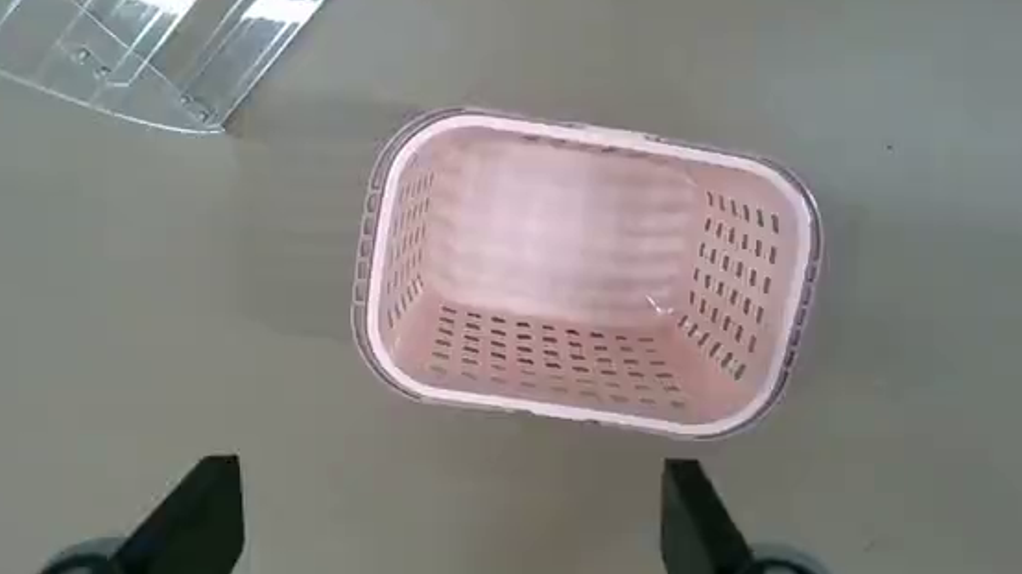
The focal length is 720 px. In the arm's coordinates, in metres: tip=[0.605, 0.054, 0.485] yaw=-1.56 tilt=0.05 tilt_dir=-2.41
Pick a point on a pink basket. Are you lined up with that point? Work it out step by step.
Pink basket: pixel (738, 283)
Where the gripper would land: (475, 205)
Error right in the picture ≈ 0.202 m
Error up in the picture ≈ -0.050 m
Picture right, in the arm's axes = (cos(yaw), sin(yaw)) = (cos(-1.56), sin(-1.56)) = (0.011, -1.000)
Picture up, in the arm's axes = (-sin(yaw), cos(yaw)) = (1.000, 0.011)
Move = error right × picture right + error up × picture up = 0.202 × (0.011, -1.000) + (-0.050) × (1.000, 0.011) = (-0.048, -0.203) m
Target = tip + move = (0.605, 0.054) + (-0.048, -0.203) = (0.557, -0.149) m
Distance to move = √((-0.048)² + (-0.203)²) = 0.209 m
Lined up (within 0.02 m)? 0.209 ≥ 0.02, so no
